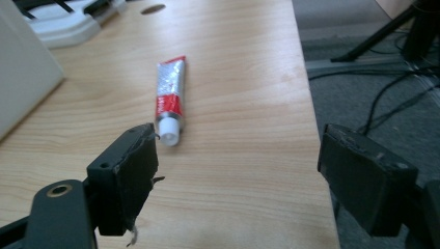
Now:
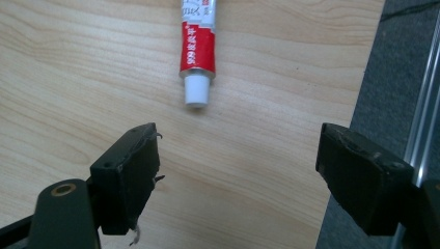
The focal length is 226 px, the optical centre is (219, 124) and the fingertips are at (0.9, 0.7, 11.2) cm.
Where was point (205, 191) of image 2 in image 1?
[188, 216]
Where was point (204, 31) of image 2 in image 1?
[170, 95]
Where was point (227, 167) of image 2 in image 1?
[207, 188]
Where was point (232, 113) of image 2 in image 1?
[205, 145]
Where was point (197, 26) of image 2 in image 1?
[166, 95]
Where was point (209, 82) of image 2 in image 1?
[178, 123]
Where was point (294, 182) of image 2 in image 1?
[281, 184]
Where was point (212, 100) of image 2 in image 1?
[186, 141]
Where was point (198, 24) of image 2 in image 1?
[166, 94]
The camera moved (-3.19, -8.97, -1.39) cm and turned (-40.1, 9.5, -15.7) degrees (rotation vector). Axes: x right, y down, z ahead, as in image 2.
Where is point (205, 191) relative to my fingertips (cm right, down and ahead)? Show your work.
Same point in image 1: (188, 216)
Lens distortion: small
Without the rotation = (188, 216) rotated by (40.1, -9.5, 15.7) degrees = (146, 35)
Disparity in y = 35 - 191 = -156 px
Pixels from centre = 35 - 124 = -89 px
Depth = (focal length · move down - pixels from centre · move ahead) / disparity = (226 · (-8.97) - (-89) · (-1.39)) / (-156) = (-2027.22 - 123.71) / (-156) = -2150.93 / (-156) = 13.8 cm
Right of the camera = (x - centre x) · depth / focal length = (205 - 219) · 13.8 / 226 = -0.9 cm
Down from the camera = (y - centre y) · depth / focal length = (191 - 124) · 13.8 / 226 = 4.1 cm
From the fingertips = (right, down, depth) - fingertips = (-0.9, 4.1, 13.8) - (0.9, 0.7, 11.2) = (-1.8, 3.4, 2.6) cm
Between the fingers? no
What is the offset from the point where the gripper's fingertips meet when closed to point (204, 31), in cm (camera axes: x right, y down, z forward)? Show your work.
Same point in image 1: (170, 95)
Lens distortion: small
Without the rotation = (170, 95) rotated by (40.1, -9.5, 15.7) degrees = (137, -163)
Disparity in y = -163 - 31 = -194 px
Pixels from centre = -163 - 124 = -287 px
Depth = (focal length · move down - pixels from centre · move ahead) / disparity = (226 · (-8.97) - (-287) · (-1.39)) / (-194) = (-2027.22 - 398.93) / (-194) = -2426.15 / (-194) = 12.5 cm
Right of the camera = (x - centre x) · depth / focal length = (204 - 219) · 12.5 / 226 = -0.8 cm
Down from the camera = (y - centre y) · depth / focal length = (31 - 124) · 12.5 / 226 = -5.1 cm
From the fingertips = (right, down, depth) - fingertips = (-0.8, -5.1, 12.5) - (0.9, 0.7, 11.2) = (-1.7, -5.8, 1.3) cm
Between the fingers? no
